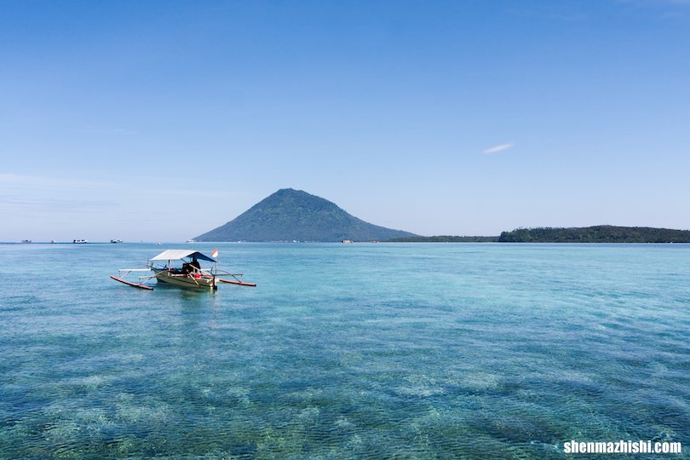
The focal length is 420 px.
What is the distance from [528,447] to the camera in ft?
45.1

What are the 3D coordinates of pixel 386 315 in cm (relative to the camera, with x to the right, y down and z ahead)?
(361, 748, 3688)

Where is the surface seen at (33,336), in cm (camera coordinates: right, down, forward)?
(-2100, 721, 2845)

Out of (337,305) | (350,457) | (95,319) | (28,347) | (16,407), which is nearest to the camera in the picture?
(350,457)

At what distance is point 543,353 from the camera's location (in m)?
24.7

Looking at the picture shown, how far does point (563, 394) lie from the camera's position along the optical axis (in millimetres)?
18172

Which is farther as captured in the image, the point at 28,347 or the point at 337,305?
the point at 337,305

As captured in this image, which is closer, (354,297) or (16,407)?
(16,407)

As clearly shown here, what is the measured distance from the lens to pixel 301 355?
2419cm

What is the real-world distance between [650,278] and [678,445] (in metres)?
68.4

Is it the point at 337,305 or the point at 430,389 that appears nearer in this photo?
the point at 430,389

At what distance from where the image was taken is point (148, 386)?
19.2 metres

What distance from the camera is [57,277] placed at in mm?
69875

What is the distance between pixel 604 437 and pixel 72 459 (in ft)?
56.9

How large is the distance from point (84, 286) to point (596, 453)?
61.9 meters

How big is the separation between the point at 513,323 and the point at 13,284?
65877 mm

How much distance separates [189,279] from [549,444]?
49.1 meters

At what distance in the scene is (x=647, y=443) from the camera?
14172 millimetres

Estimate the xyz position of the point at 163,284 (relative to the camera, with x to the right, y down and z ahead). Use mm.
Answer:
(-25553, 7600, 59281)

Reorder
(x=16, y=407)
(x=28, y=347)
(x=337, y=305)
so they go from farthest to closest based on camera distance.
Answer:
(x=337, y=305) > (x=28, y=347) > (x=16, y=407)

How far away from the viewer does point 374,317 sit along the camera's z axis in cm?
3600

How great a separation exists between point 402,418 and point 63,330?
26.5 metres

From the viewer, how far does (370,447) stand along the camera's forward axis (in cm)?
1372
